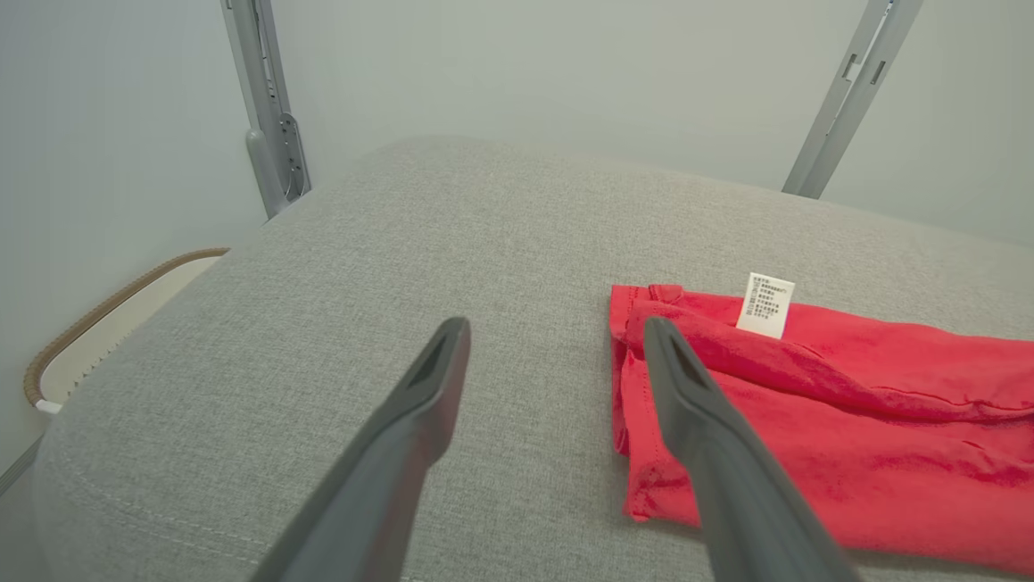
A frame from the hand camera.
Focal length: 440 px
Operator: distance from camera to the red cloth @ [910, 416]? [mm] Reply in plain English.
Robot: From where the picture was taken, the red cloth @ [910, 416] is about 236 mm away.
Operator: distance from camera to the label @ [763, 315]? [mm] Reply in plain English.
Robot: From where the picture was taken, the label @ [763, 315] is about 234 mm away.
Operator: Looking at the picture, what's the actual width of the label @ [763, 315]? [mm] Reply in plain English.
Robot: The label @ [763, 315] has a width of 24 mm.
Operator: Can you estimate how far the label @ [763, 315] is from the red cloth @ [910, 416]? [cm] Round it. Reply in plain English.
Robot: The Euclidean distance from the red cloth @ [910, 416] to the label @ [763, 315] measures 10 cm.
